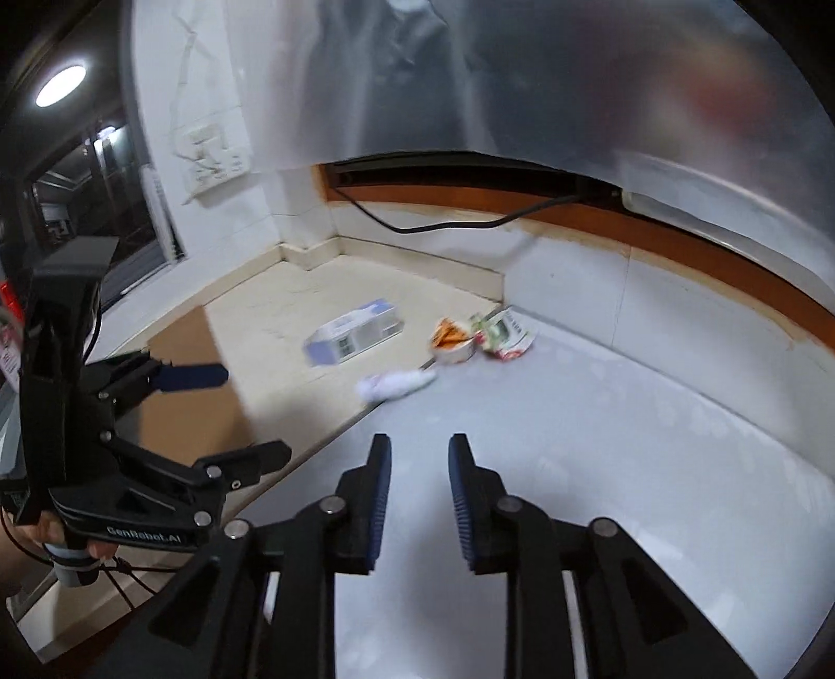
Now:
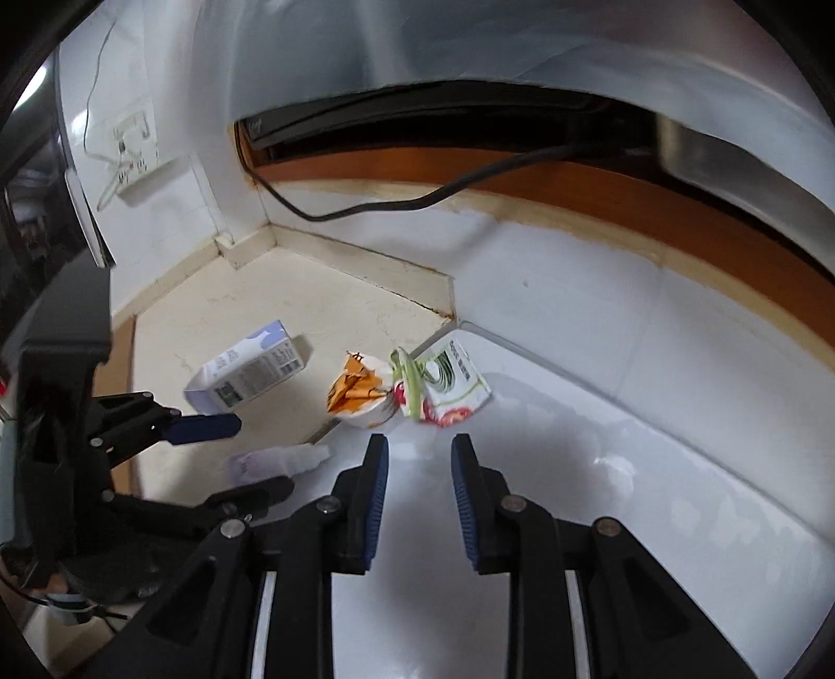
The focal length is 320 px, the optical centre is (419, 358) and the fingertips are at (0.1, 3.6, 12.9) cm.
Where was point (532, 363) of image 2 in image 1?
[556, 328]
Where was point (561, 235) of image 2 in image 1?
[573, 244]
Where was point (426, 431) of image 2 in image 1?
[493, 366]
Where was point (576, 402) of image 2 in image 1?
[586, 349]
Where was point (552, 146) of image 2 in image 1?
[570, 195]
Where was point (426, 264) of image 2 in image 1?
[485, 266]
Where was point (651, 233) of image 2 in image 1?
[623, 241]
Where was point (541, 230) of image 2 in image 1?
[562, 242]
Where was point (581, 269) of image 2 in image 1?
[585, 264]
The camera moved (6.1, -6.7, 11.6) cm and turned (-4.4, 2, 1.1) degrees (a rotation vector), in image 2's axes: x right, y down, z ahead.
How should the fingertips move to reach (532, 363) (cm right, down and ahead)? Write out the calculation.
Same point in image 1: (556, 328)
Lens distortion: small
Corrected for the turn = (556, 328) rotated by (4.4, -2, -1.1) degrees = (543, 301)
Disparity in y = 301 - 363 = -62 px
Pixels from centre = 301 - 358 = -57 px
Depth = (focal length * move down - pixels from centre * move ahead) / disparity = (320 * (-6.7) - (-57) * 11.6) / (-62) = (-2144 - (-661.2)) / (-62) = -1482.8 / (-62) = 23.9 cm
Right of the camera ≈ 8.8 cm
Down from the camera ≈ 0.4 cm
From the fingertips = (right, down, depth) - fingertips = (8.8, 0.4, 23.9) - (0.1, 3.6, 12.9) = (8.7, -3.2, 11.0) cm
Is that point where the fingertips would close? no
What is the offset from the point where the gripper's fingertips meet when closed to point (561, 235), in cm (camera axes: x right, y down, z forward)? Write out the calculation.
Same point in image 1: (573, 244)
Lens distortion: too large to triangulate
Depth ≈ 15.8 cm
Right of the camera ≈ 8.0 cm
Down from the camera ≈ -6.9 cm
From the fingertips = (right, down, depth) - fingertips = (8.0, -6.9, 15.8) - (0.1, 3.6, 12.9) = (7.9, -10.5, 2.9) cm
Is that point where the fingertips would close? no
